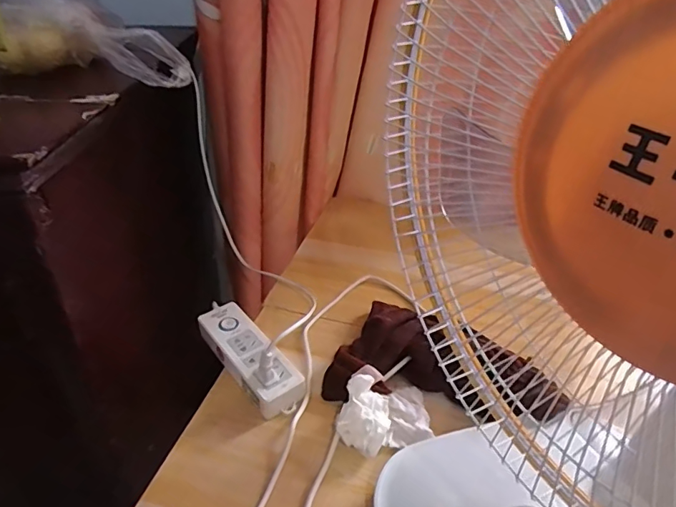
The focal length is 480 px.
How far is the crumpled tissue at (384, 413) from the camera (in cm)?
50.6
